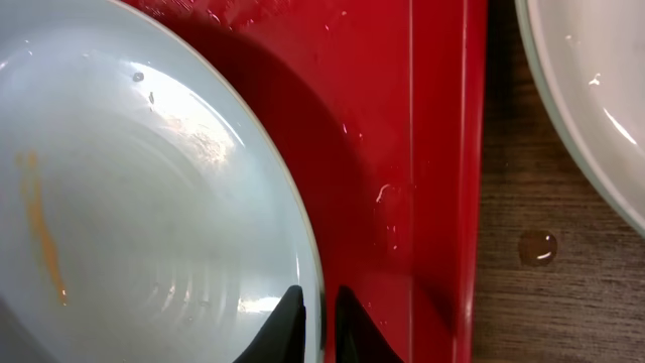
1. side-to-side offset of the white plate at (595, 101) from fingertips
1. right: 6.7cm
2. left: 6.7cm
1.
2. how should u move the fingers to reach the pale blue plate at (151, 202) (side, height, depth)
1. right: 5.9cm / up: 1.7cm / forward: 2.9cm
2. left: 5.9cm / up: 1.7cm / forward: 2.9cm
2.
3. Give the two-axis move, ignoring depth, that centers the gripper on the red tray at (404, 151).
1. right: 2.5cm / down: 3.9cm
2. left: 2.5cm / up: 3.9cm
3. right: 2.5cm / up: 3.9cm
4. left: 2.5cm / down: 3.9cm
3.
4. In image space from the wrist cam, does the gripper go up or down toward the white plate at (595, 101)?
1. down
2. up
2.
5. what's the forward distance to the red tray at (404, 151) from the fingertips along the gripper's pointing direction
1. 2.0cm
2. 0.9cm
1.
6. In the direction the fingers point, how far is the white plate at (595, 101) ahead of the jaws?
0.8cm
